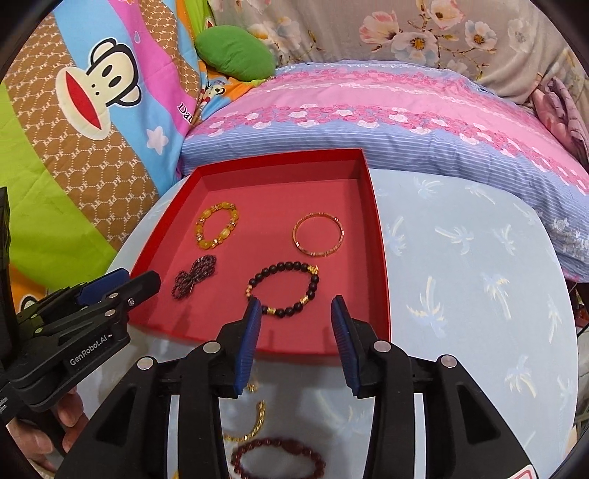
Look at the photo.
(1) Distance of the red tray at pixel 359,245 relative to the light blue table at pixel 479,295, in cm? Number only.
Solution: 13.7
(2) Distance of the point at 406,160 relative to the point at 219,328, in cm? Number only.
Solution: 34.7
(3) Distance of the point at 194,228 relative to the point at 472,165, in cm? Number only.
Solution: 43.9
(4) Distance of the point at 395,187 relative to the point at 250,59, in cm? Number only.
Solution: 75.5
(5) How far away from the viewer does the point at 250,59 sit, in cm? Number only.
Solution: 60.9
